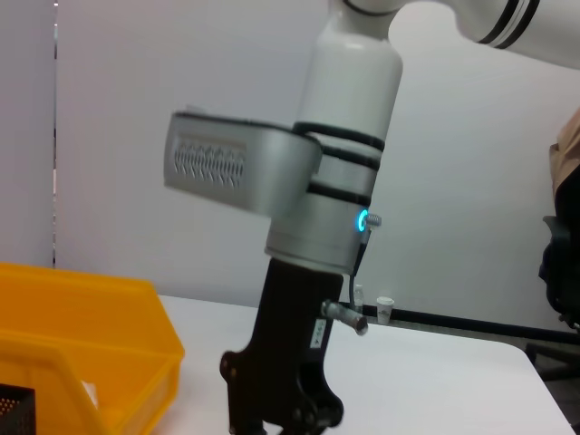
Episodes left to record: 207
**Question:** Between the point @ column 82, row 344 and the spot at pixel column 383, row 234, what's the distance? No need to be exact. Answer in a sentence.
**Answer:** The distance from the point @ column 82, row 344 to the spot at pixel column 383, row 234 is 2338 millimetres.

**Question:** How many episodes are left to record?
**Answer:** 207 episodes

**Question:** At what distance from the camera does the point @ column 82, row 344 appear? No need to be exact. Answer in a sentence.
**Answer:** The point @ column 82, row 344 lies at roughly 481 millimetres from the camera.

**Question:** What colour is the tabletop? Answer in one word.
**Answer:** White

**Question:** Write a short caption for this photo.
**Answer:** Robot arm over a white table

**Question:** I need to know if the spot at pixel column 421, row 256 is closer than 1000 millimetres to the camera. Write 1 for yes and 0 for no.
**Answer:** 0

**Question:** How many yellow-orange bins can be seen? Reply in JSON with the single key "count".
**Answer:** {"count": 1}

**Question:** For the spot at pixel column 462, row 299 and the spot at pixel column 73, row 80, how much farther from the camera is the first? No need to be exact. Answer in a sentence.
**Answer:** From the camera, the spot at pixel column 462, row 299 is more distant than the spot at pixel column 73, row 80 by 1981 millimetres.

